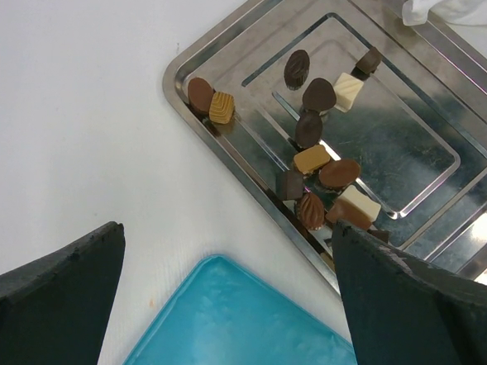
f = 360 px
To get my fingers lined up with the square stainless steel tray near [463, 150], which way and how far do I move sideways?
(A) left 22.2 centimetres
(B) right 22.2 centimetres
(B) right 22.2 centimetres
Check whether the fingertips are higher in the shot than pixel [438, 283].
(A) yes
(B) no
(A) yes
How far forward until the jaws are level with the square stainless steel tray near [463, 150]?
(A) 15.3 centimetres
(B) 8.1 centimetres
(A) 15.3 centimetres
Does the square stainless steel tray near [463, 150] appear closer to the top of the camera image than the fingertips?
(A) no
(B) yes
(B) yes
